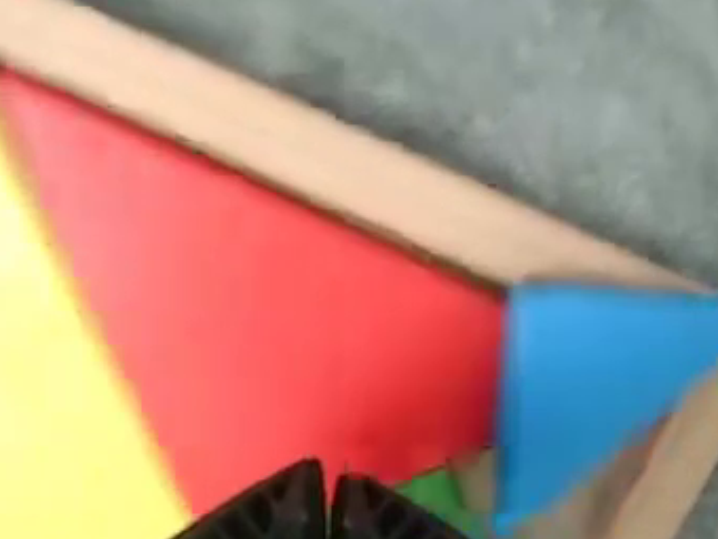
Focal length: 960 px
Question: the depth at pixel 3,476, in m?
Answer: 0.131 metres.

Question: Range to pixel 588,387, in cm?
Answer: 12.4 centimetres.

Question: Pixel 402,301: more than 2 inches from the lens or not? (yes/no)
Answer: Yes.

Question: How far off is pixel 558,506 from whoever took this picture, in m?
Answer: 0.139 metres.

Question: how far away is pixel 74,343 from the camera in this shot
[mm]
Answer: 128 millimetres.

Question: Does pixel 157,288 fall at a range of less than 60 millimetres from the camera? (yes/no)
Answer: No.

